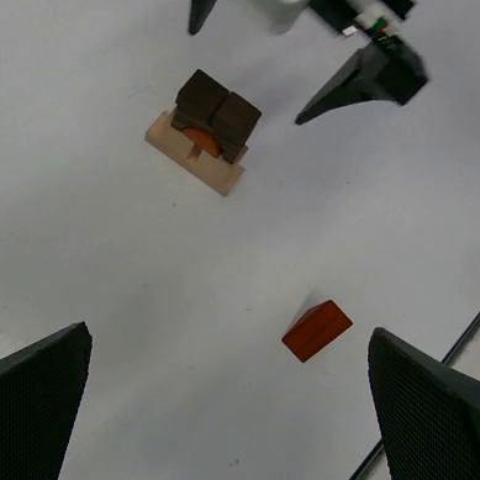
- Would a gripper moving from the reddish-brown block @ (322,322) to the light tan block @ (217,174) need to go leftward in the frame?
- Yes.
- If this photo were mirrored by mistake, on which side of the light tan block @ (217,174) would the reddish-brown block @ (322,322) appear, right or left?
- Left.
